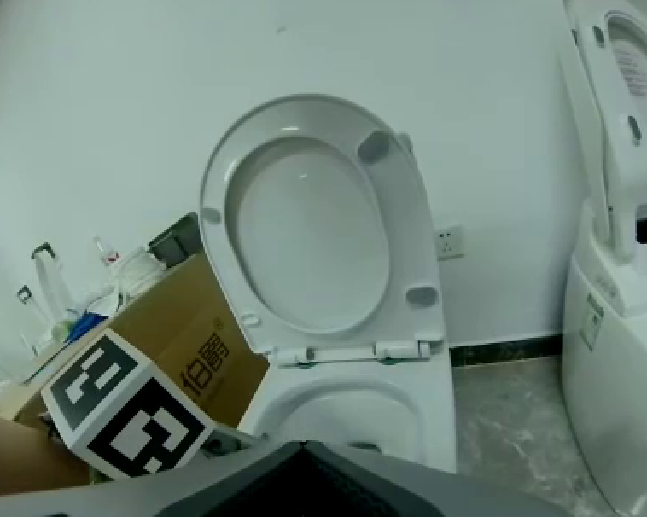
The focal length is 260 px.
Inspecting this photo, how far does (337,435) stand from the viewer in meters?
0.451

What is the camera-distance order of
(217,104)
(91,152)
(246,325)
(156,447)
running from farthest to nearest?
(91,152) > (217,104) > (246,325) > (156,447)

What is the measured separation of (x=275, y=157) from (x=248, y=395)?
2.054ft

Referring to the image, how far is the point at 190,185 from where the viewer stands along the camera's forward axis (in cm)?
71.5

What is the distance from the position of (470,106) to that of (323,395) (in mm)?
680

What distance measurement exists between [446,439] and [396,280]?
221 millimetres

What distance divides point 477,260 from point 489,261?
33 millimetres

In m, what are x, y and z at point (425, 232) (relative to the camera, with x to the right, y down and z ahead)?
(0.127, -0.035, 0.318)

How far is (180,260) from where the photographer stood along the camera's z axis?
0.686 metres

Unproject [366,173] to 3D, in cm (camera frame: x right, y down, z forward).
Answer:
(5.3, -10.6, 32.1)

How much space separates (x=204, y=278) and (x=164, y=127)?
0.470m

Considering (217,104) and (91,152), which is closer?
(217,104)

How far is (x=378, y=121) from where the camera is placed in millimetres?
302

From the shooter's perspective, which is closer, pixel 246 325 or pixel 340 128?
pixel 340 128

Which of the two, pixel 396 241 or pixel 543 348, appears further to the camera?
pixel 543 348

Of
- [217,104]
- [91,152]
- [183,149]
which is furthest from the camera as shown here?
[91,152]

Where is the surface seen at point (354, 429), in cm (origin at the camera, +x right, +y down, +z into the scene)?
(6.8, 34.3, 44.5)

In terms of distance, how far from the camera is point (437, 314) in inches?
13.58

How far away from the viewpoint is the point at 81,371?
10.4 cm

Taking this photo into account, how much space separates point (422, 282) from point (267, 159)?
10.84 inches

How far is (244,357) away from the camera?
2.258ft

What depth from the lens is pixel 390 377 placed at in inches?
15.07

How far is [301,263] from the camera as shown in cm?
40.4
